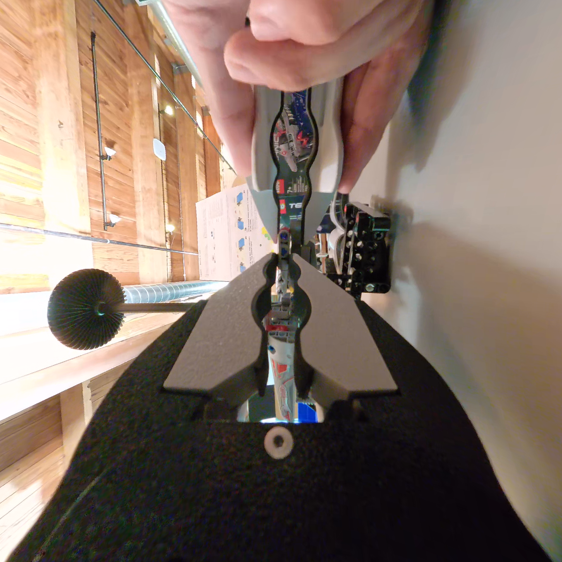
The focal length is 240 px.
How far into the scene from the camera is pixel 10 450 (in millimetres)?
2041

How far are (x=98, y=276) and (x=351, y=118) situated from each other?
4.816 feet

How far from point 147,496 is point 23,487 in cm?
359.7

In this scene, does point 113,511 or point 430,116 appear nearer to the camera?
point 113,511

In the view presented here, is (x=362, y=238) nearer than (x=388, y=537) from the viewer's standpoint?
No

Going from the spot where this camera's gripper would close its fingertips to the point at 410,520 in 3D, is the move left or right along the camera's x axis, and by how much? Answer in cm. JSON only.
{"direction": "right", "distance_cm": 2.2}

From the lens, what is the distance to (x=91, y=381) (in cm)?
274.1

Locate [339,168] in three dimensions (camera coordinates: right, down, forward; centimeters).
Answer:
(2.9, -5.6, 11.7)

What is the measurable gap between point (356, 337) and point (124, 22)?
558.8cm

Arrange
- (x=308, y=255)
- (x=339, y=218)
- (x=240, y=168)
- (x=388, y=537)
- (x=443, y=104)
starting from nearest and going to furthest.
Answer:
(x=388, y=537) → (x=443, y=104) → (x=240, y=168) → (x=308, y=255) → (x=339, y=218)

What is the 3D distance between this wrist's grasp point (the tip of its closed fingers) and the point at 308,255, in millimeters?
29

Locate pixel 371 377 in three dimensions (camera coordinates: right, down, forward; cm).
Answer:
(2.6, 2.8, 6.7)

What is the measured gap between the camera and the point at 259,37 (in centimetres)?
7.0

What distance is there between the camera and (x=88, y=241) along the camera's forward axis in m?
2.409

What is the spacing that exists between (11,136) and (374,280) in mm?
3467

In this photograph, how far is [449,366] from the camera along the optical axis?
0.079 meters

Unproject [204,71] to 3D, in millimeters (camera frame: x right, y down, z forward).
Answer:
(-33, -91, 102)

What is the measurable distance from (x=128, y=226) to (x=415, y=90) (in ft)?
13.434

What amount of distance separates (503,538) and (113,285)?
156.7 cm

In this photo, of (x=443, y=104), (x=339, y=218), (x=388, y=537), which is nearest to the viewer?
(x=388, y=537)

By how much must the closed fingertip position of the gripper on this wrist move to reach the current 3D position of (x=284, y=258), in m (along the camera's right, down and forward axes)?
(0.002, 0.001, -0.010)

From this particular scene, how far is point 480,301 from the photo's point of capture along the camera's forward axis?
6.3cm

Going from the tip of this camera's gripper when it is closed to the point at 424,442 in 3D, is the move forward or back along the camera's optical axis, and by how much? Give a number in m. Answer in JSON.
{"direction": "back", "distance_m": 0.099}

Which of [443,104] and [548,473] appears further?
[443,104]

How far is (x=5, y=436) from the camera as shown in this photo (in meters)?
2.005

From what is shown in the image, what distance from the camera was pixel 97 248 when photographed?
2.903m

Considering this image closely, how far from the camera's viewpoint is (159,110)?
4089 mm
